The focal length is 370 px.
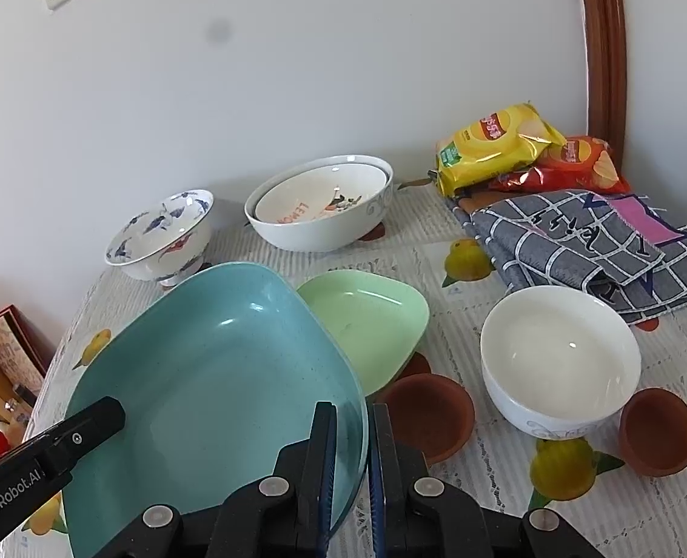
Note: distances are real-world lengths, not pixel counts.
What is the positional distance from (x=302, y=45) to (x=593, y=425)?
55.7 centimetres

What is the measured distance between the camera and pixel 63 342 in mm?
464

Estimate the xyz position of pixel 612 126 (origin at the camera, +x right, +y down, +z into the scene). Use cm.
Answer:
(48.5, -29.6, 51.5)

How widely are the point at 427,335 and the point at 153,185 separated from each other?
49.6 centimetres

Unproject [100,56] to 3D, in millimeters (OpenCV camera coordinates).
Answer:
(-372, -357, 410)

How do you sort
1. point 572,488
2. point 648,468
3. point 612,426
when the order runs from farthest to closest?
1. point 612,426
2. point 572,488
3. point 648,468

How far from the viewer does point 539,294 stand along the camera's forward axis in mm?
266

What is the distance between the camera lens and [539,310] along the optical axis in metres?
0.265

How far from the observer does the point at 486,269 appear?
0.384 m

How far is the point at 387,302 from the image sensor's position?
37.1 cm

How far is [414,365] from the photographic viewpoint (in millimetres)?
310

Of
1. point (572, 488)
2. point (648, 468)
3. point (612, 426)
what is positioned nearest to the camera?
point (648, 468)

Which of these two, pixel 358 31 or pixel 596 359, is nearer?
pixel 596 359

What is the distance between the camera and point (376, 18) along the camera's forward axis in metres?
0.450

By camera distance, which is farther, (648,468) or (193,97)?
(193,97)

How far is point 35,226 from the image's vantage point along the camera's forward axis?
1.778 ft

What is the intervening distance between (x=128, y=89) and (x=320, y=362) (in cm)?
55.7

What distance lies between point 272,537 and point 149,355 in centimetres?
15.1

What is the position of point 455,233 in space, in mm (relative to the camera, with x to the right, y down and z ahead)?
(137, -58, 444)

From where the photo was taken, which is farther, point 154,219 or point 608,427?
point 154,219

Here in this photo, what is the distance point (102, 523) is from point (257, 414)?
92mm

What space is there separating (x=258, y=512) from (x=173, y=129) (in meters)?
0.584

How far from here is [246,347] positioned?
0.172 meters
